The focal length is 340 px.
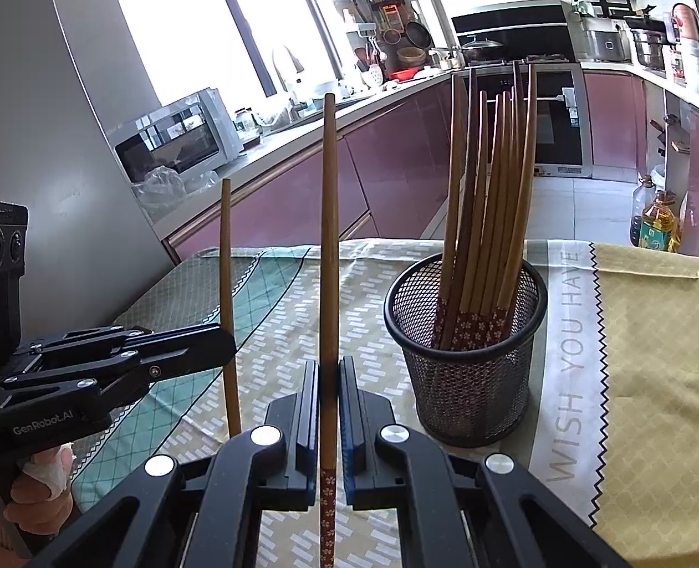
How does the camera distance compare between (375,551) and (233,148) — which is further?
(233,148)

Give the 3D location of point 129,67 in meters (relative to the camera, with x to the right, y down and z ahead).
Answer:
(-0.845, -0.863, 0.928)

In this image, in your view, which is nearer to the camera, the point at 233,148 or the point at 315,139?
the point at 233,148

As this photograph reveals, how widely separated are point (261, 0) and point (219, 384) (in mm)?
2206

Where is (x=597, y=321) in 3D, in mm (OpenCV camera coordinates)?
(209, 31, 229)

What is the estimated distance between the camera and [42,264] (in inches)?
15.56

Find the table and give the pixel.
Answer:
(667, 347)

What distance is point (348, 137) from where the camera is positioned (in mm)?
1152

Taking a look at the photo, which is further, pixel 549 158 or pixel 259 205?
pixel 549 158

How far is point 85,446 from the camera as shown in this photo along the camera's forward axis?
0.28 meters

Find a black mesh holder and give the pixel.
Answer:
(468, 380)

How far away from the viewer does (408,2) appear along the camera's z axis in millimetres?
2064

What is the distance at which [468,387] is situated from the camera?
16.1cm

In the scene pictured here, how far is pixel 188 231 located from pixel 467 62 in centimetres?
226.7

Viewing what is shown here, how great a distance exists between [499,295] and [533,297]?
20 millimetres

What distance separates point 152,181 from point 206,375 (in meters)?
0.52

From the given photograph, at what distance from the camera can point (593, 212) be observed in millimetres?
1537

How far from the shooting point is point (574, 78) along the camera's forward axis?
4.808 ft

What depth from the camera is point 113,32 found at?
817mm
